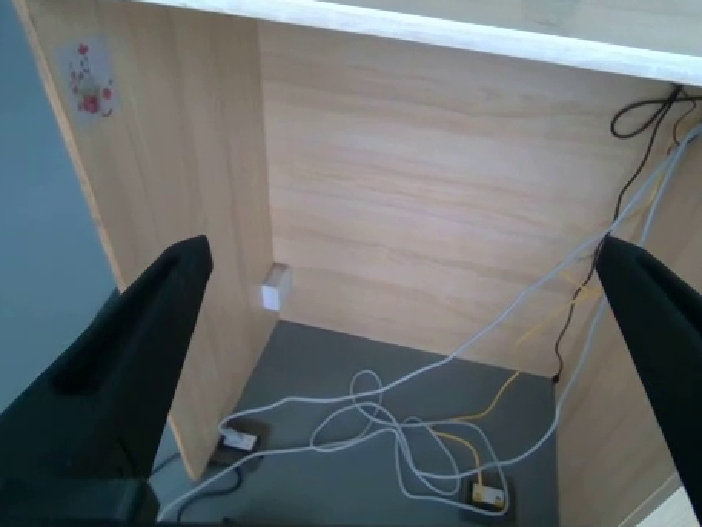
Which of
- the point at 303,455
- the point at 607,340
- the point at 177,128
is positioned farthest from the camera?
the point at 303,455

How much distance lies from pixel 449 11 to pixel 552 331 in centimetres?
100.1

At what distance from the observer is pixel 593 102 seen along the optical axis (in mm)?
850

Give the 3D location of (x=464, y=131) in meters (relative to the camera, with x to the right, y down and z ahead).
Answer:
(0.206, -0.238, 0.929)

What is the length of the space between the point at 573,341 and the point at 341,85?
2.506 ft

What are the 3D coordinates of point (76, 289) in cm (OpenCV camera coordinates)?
(-77.0, 7.4, 148.5)

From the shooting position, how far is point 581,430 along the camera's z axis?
1.048 meters

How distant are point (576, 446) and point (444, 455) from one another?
28.1cm

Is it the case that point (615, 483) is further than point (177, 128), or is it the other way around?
point (615, 483)

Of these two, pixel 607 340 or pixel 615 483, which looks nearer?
pixel 615 483

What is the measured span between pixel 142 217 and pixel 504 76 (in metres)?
0.610

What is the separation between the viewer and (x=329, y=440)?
46.19 inches

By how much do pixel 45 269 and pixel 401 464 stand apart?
114.5 centimetres

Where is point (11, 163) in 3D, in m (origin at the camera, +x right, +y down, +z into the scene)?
(-1.113, -0.328, 1.753)

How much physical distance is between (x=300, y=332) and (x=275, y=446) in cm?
30.2

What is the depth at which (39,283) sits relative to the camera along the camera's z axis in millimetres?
1492

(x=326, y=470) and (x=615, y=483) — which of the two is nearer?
(x=615, y=483)

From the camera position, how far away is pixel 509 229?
1046 millimetres

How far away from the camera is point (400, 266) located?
1176 millimetres

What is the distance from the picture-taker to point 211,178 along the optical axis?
0.834 meters

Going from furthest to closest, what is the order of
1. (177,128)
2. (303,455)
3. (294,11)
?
(303,455), (177,128), (294,11)

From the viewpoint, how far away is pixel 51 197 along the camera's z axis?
65.58 inches

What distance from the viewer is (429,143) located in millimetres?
961
